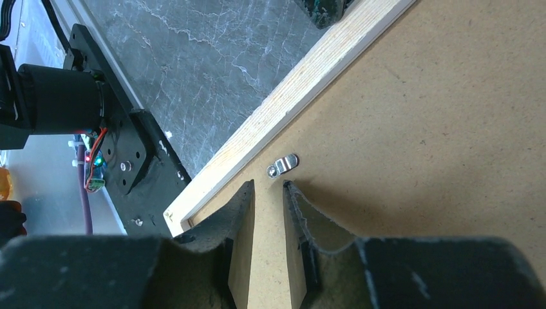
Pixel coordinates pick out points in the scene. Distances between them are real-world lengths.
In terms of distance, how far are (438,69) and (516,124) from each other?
0.106ft

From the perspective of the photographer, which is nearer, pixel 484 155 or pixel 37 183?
pixel 484 155

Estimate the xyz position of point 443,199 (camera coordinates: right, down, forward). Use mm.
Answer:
(69, 17, 110)

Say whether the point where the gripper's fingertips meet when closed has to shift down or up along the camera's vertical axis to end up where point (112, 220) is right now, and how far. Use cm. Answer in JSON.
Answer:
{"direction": "down", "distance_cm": 5.5}

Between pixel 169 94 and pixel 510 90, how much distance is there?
219 mm

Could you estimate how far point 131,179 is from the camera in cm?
26.0

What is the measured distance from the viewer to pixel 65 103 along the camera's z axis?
24.5 cm

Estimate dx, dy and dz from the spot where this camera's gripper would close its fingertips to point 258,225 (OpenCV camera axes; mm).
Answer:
(-6, 26, 20)

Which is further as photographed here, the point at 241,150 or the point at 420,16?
the point at 241,150

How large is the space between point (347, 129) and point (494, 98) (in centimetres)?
5.6

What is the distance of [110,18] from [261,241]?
0.27 metres

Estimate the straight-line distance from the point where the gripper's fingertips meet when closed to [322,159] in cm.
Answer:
3.2

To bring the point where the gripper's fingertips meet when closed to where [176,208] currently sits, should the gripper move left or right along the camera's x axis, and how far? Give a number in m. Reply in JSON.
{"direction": "left", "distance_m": 0.068}

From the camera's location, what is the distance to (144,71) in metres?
0.25

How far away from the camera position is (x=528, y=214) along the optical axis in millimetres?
96

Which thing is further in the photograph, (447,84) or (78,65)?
(78,65)

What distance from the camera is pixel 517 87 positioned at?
0.10m

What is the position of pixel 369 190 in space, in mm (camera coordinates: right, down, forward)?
(45, 16, 128)

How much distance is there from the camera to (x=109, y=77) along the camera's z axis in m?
0.28

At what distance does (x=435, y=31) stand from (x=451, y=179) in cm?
5.8

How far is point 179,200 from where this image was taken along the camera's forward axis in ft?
0.66

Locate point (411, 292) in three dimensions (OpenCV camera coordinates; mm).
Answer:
(15, 15, 30)

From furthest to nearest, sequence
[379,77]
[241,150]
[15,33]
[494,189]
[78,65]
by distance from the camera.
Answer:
1. [15,33]
2. [78,65]
3. [241,150]
4. [379,77]
5. [494,189]

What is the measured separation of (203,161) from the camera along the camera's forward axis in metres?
0.21

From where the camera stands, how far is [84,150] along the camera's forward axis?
343mm

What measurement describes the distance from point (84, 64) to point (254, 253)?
0.28 metres

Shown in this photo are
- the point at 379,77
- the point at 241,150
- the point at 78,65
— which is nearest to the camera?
the point at 379,77
